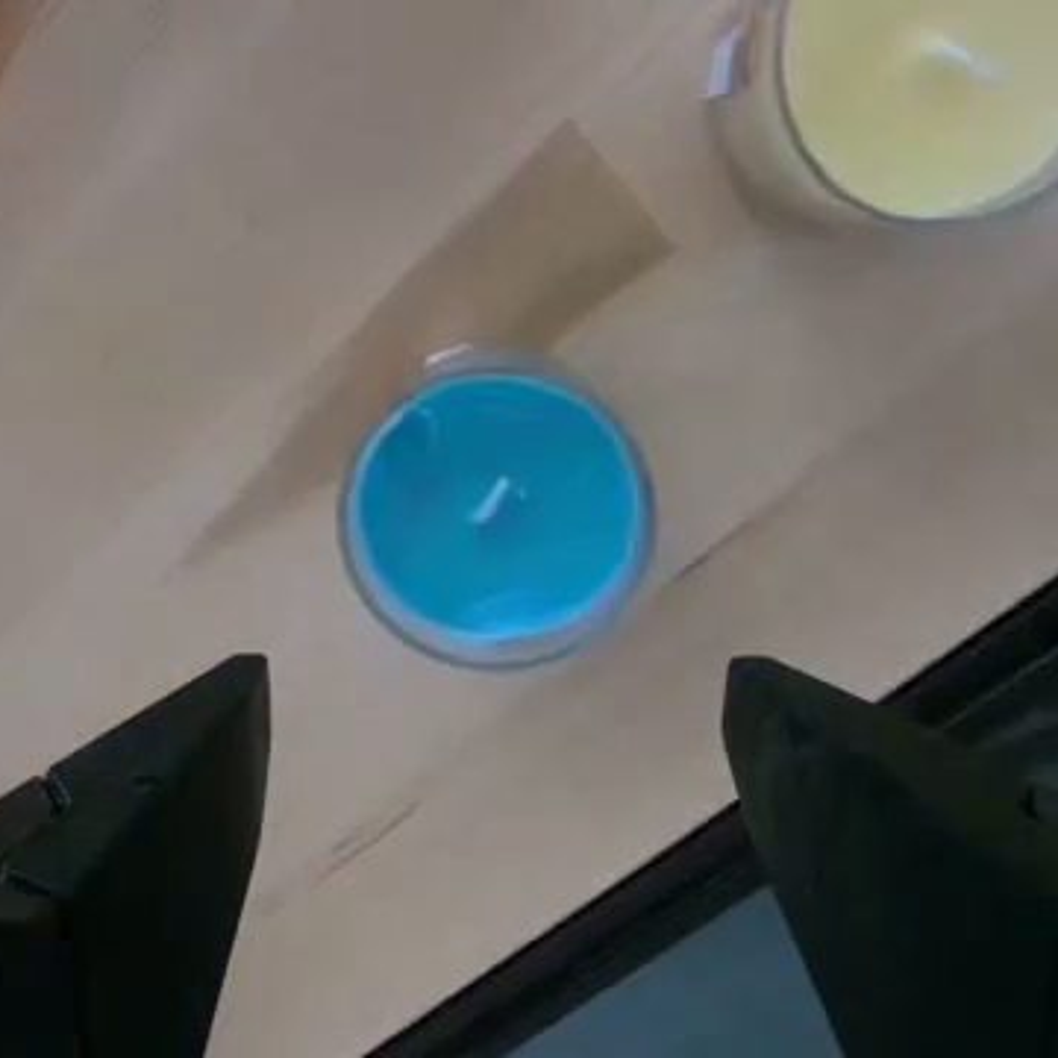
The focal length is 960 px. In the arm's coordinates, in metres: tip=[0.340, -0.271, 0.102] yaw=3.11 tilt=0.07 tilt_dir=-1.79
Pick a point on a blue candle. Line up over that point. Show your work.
Blue candle: pixel (498, 506)
Spot straight below the gripper: (464, 556)
Gap right in the picture ≈ 0.006 m
Gap up in the picture ≈ 0.009 m
Picture right, in the arm's axes = (cos(yaw), sin(yaw)) = (cos(3.11), sin(3.11)) = (-1.000, 0.032)
Picture up, in the arm's axes = (-sin(yaw), cos(yaw)) = (-0.032, -1.000)
Move = gap right × picture right + gap up × picture up = 0.006 × (-1.000, 0.032) + 0.009 × (-0.032, -1.000) = (-0.006, -0.009) m
New position = tip + move = (0.340, -0.271) + (-0.006, -0.009) = (0.334, -0.280) m
Distance to move = √((-0.006)² + (-0.009)²) = 0.011 m
Lined up to begin with (within 0.02 m)? 0.011 < 0.02, so yes
